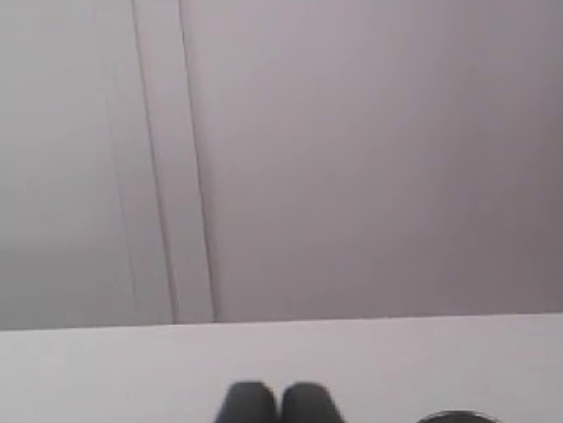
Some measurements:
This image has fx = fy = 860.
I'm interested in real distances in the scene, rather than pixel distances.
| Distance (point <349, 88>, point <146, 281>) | 0.44 metres |
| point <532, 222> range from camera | 1.27 metres |
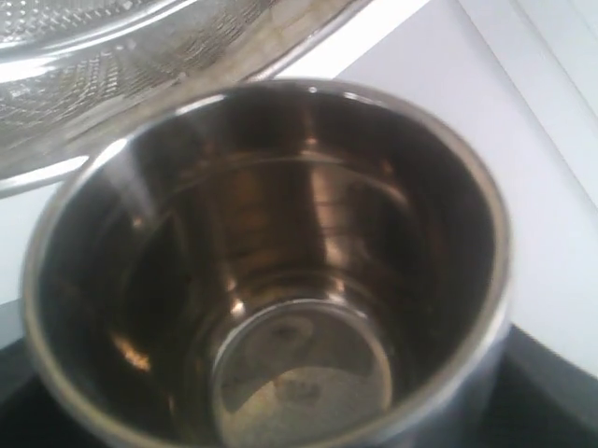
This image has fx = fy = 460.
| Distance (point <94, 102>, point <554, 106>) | 0.69 metres |
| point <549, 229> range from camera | 0.67 metres |
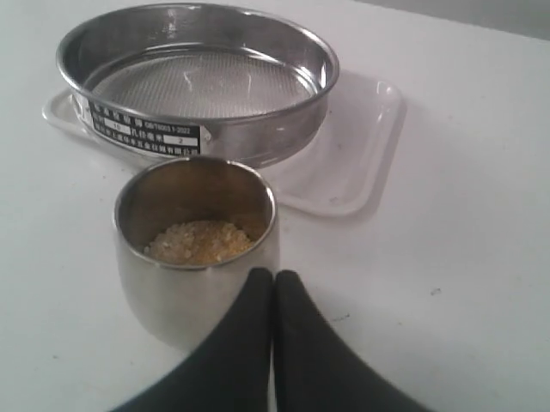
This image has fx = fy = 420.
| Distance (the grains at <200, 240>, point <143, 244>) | 0.03 metres |
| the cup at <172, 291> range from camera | 0.17 metres |
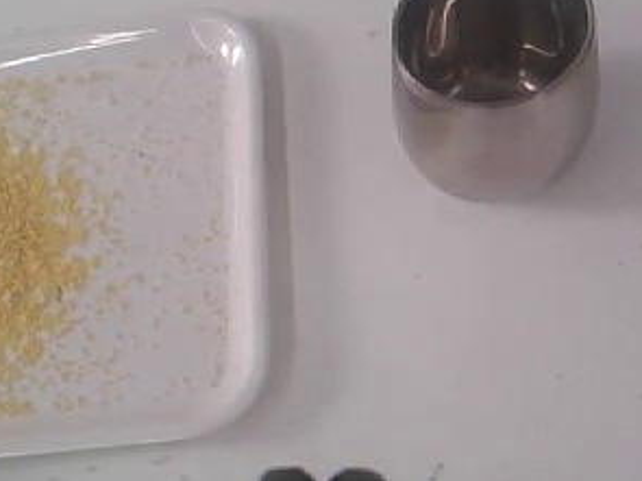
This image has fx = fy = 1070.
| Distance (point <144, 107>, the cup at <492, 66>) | 0.16 metres |
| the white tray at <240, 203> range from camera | 0.45 metres |
